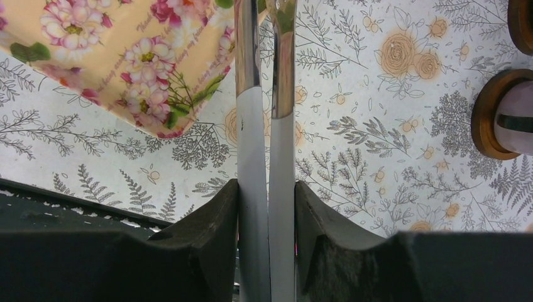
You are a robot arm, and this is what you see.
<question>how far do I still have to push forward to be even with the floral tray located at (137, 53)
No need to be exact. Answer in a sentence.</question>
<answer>The gripper's remaining advance to be level with the floral tray located at (137, 53) is 11 centimetres.</answer>
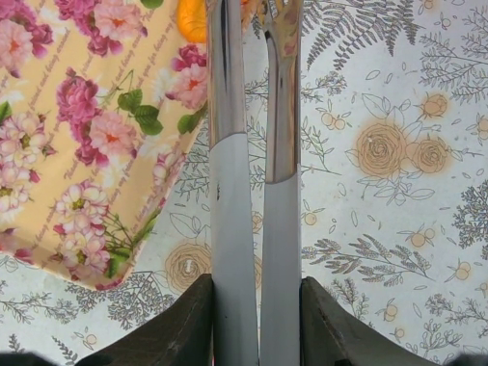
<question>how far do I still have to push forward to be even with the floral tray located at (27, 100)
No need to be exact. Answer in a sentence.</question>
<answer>The gripper's remaining advance to be level with the floral tray located at (27, 100) is 18 centimetres.</answer>
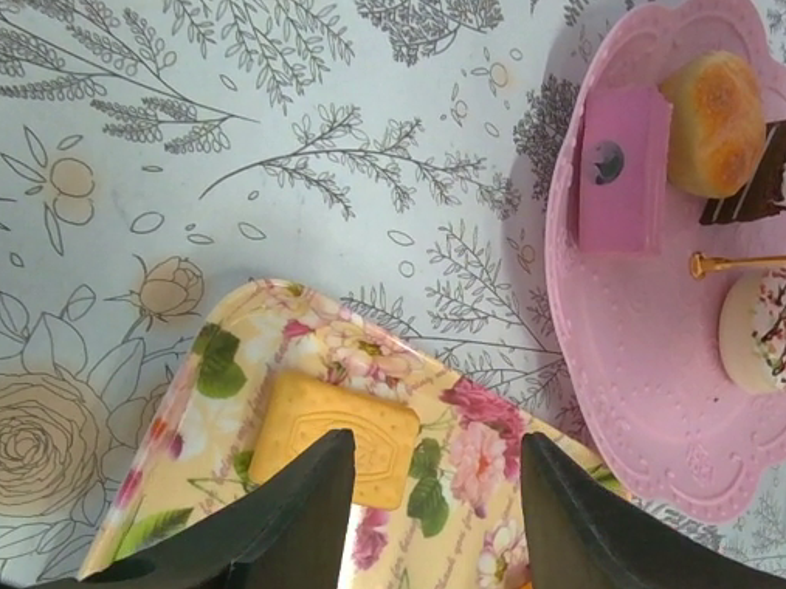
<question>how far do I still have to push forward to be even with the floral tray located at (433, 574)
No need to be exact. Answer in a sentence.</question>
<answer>The gripper's remaining advance to be level with the floral tray located at (433, 574) is 2 centimetres.</answer>
